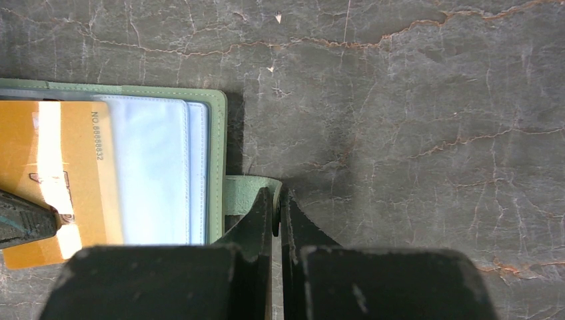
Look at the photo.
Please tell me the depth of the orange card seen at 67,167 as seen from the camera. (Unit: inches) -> It's roughly 6 in from the lens.
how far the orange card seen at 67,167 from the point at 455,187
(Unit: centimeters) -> ~20 cm
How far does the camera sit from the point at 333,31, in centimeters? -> Estimated at 14 cm.
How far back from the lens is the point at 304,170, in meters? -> 0.15 m from the camera.
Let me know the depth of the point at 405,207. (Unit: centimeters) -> Close to 15 cm.
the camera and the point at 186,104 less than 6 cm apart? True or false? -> False.
